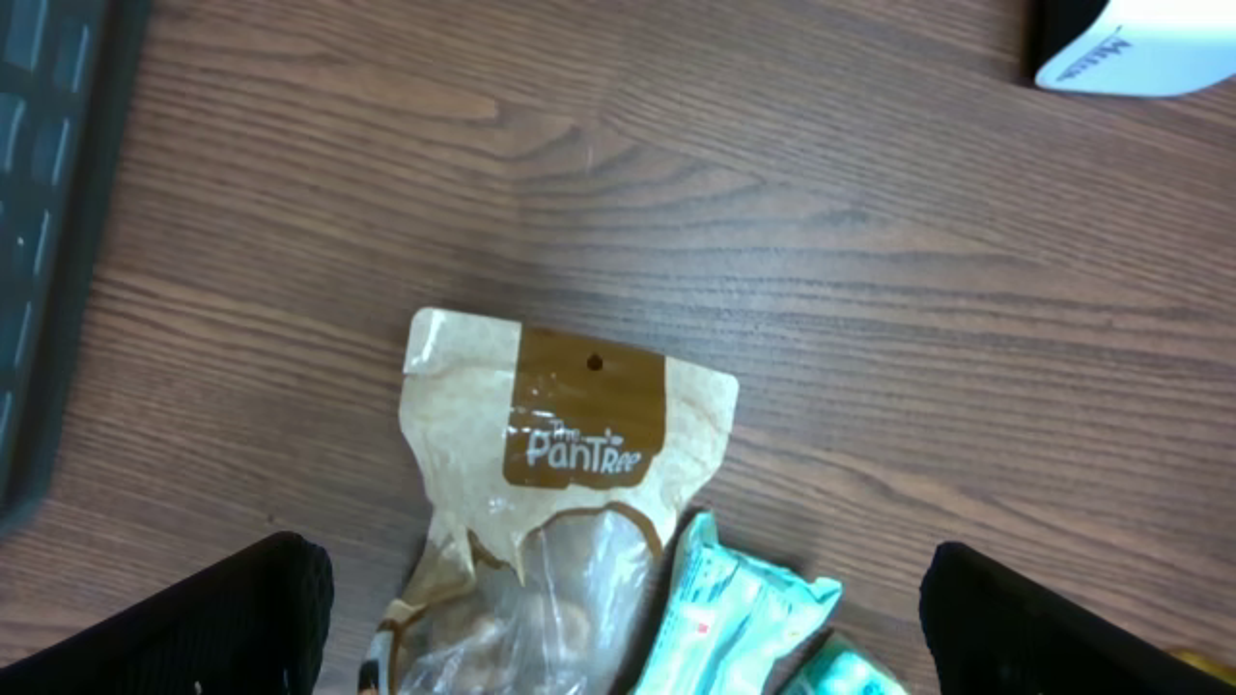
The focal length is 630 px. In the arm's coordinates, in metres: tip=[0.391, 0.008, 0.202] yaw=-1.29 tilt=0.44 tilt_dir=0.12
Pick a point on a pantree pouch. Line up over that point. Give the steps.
Pantree pouch: at (564, 425)
Going straight down, the gripper lands at: (587, 425)
Offset right in the image ~ -0.009 m
Offset up in the image ~ 0.000 m
Image right, in the arm's axes = (cos(yaw), sin(yaw)) = (cos(-1.29), sin(-1.29)) = (0.277, -0.961)
Image up, in the arm's axes = (-sin(yaw), cos(yaw)) = (0.961, 0.277)
Move = offset right * image right + offset up * image up = -0.009 * (0.277, -0.961) + 0.000 * (0.961, 0.277) = (-0.002, 0.009) m
Goal = tip + move = (0.391, 0.008) + (-0.002, 0.009) = (0.389, 0.017) m
Distance to move = sqrt((-0.002)**2 + 0.009**2) = 0.009 m
Lined up before moving (within 0.02 m)? 0.009 < 0.02, so yes
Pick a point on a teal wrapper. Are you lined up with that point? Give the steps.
Teal wrapper: at (744, 609)
Going straight down, the gripper lands at: (587, 425)
Offset right in the image ~ 0.071 m
Offset up in the image ~ -0.084 m
Image right, in the arm's axes = (cos(yaw), sin(yaw)) = (cos(-1.29), sin(-1.29)) = (0.277, -0.961)
Image up, in the arm's axes = (-sin(yaw), cos(yaw)) = (0.961, 0.277)
Move = offset right * image right + offset up * image up = 0.071 * (0.277, -0.961) + (-0.084) * (0.961, 0.277) = (-0.061, -0.091) m
Goal = tip + move = (0.391, 0.008) + (-0.061, -0.091) = (0.330, -0.083) m
Distance to move = sqrt((-0.061)**2 + (-0.091)**2) = 0.110 m
Lined up (within 0.02 m)? 0.110 >= 0.02, so no
